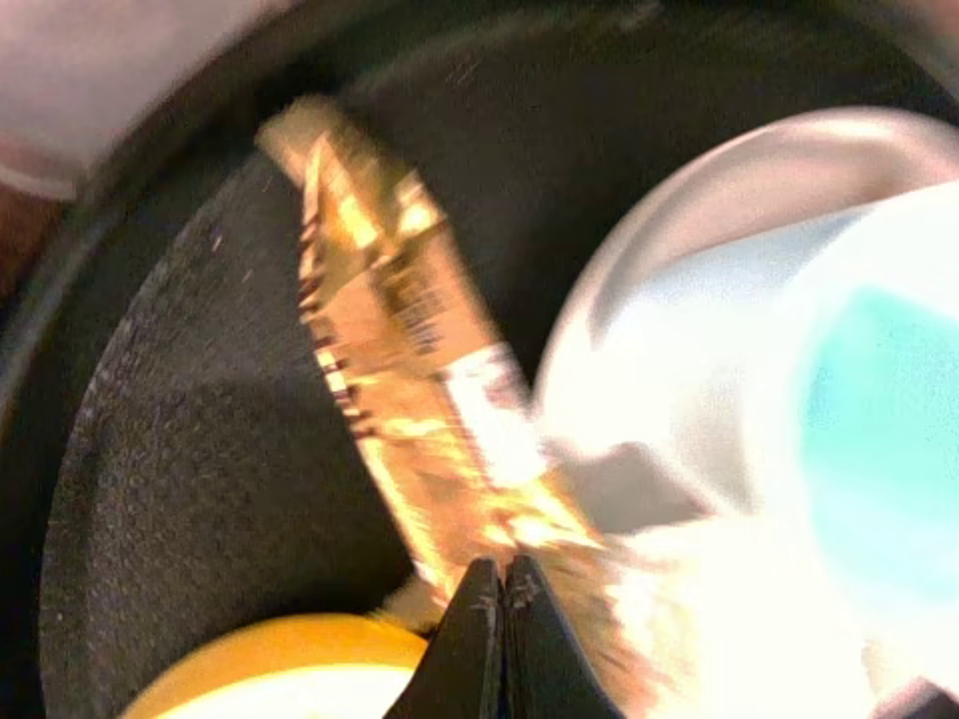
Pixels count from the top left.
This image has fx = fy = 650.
<question>After going 1 inch forward, am I still short of the gold-brown foil wrapper? Answer yes or no.</question>
<answer>yes</answer>
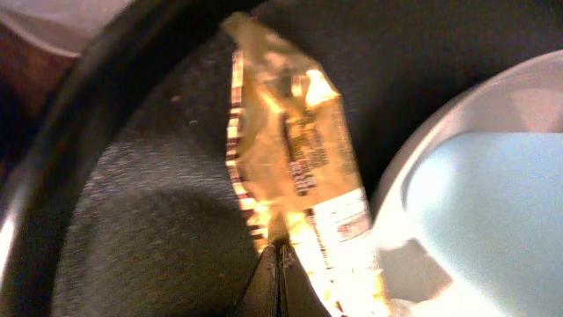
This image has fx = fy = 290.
<question>After going 1 inch forward, am I still short of the gold-brown foil wrapper? Answer yes or no.</question>
<answer>no</answer>
